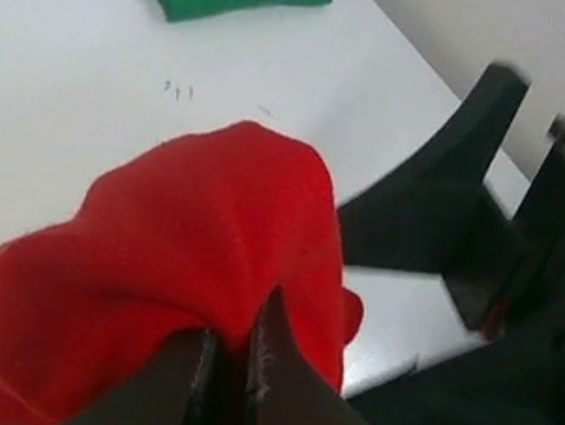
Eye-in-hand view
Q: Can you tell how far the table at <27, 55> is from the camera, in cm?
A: 58.0 centimeters.
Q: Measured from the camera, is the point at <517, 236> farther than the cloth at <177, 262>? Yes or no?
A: Yes.
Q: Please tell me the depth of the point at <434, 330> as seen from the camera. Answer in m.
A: 0.711 meters.
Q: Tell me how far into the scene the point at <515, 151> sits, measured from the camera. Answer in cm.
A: 87.4 centimeters.
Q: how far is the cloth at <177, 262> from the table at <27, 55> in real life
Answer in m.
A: 0.513 meters.
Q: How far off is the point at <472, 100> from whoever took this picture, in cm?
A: 30.9 centimeters.
